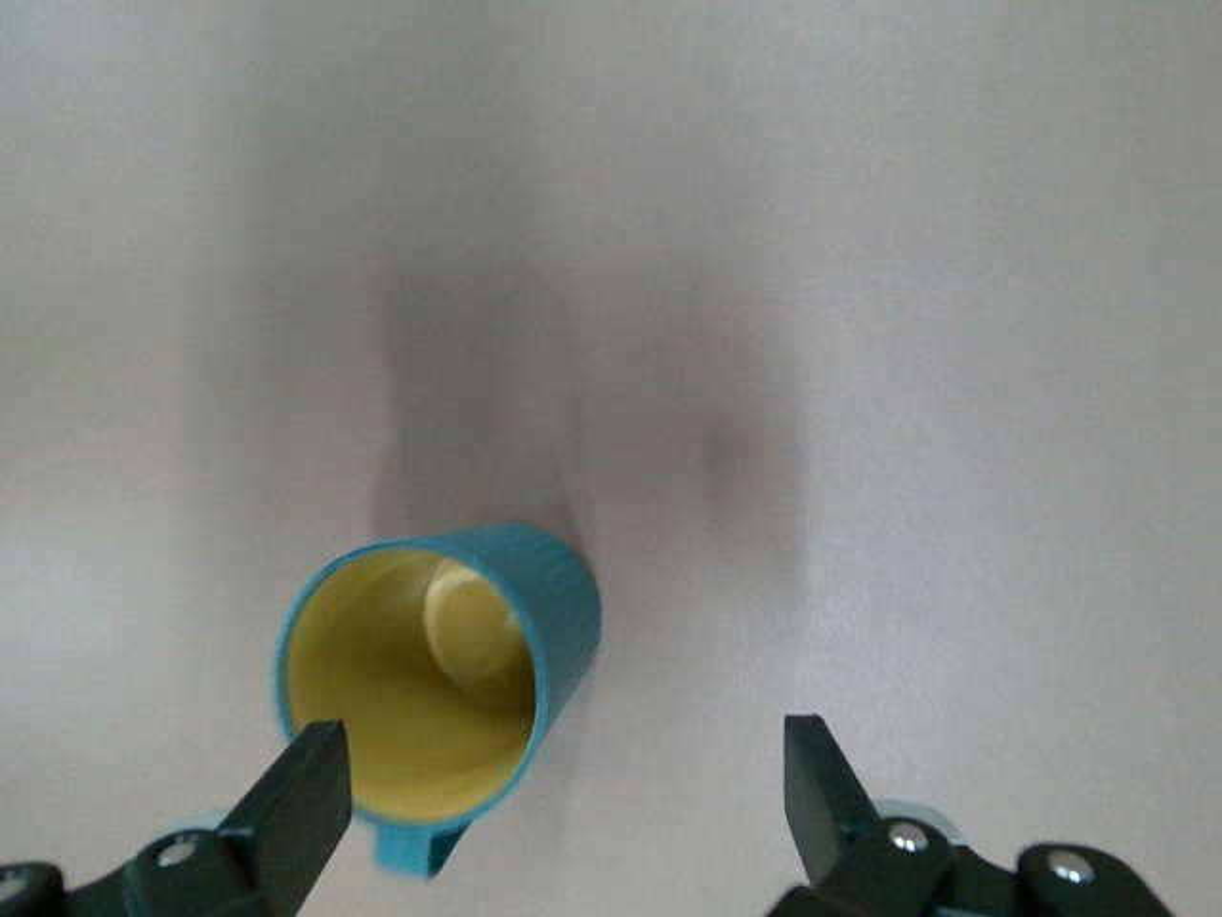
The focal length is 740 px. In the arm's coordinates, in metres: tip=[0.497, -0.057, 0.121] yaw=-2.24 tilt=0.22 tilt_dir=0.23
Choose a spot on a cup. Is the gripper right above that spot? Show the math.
Cup: at (554, 612)
Going straight down, the gripper lands at: (641, 623)
Error right in the image ≈ -0.019 m
Error up in the image ≈ 0.014 m
Image right, in the arm's axes = (cos(yaw), sin(yaw)) = (cos(-2.24), sin(-2.24)) = (-0.620, -0.784)
Image up, in the arm's axes = (-sin(yaw), cos(yaw)) = (0.784, -0.620)
Move = error right * image right + error up * image up = -0.019 * (-0.620, -0.784) + 0.014 * (0.784, -0.620) = (0.023, 0.006) m
Goal = tip + move = (0.497, -0.057) + (0.023, 0.006) = (0.520, -0.051) m
Length of the move = sqrt(0.023^2 + 0.006^2) = 0.024 m
Lined up (within 0.02 m)? 0.024 >= 0.02, so no
